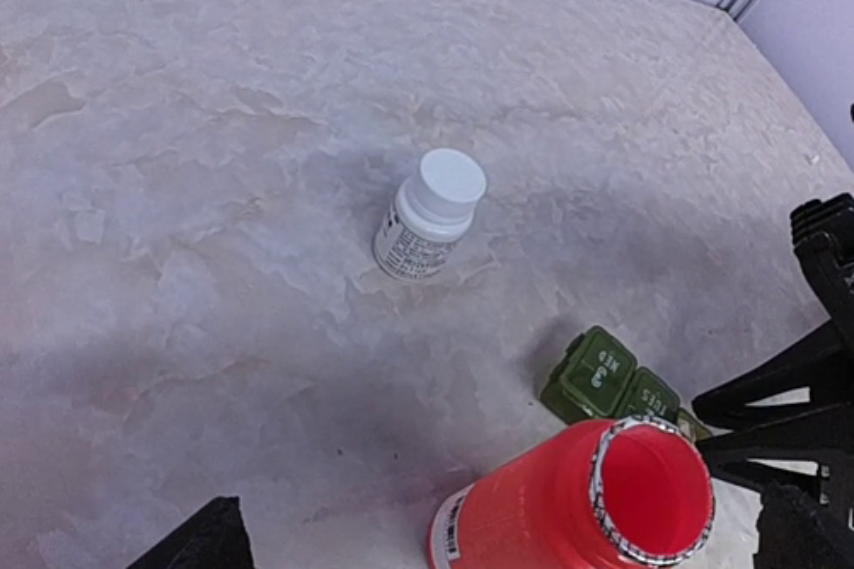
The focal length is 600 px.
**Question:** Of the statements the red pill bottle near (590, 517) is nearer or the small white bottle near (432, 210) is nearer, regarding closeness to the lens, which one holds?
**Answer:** The red pill bottle is nearer

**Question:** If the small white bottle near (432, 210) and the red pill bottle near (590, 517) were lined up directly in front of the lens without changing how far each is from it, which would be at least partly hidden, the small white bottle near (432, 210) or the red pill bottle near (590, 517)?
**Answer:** The small white bottle

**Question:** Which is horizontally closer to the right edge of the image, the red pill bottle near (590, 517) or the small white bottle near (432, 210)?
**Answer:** The red pill bottle

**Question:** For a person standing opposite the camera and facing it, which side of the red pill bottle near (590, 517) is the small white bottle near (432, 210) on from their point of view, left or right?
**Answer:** Right

